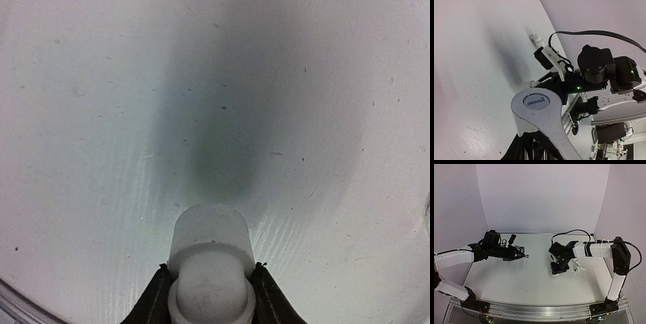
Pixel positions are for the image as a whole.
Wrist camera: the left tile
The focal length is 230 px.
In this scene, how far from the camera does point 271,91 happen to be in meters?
0.111

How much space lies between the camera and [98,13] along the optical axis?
0.346ft

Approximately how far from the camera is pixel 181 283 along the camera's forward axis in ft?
0.242

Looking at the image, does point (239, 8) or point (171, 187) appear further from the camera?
point (171, 187)

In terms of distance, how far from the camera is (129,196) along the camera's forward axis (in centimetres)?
13.3

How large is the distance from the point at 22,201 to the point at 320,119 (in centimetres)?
22.2

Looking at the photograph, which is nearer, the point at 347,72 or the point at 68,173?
the point at 347,72

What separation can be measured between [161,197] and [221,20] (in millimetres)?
102

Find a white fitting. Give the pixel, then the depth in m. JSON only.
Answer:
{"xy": [210, 233], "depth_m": 0.087}

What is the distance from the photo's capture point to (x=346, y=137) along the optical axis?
0.112 m

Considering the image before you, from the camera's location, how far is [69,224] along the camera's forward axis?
0.477 ft

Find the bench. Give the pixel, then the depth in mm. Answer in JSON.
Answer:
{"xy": [102, 134], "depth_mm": 125}

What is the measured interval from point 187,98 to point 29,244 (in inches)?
7.66

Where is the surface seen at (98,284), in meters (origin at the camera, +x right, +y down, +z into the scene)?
(-0.093, 0.101, 0.160)

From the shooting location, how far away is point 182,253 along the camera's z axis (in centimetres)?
8.3

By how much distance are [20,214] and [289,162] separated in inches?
8.46

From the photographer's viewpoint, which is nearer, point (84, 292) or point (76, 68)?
point (76, 68)

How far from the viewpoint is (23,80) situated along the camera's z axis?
0.120m

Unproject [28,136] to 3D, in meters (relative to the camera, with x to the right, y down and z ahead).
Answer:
(-0.130, -0.019, 0.130)
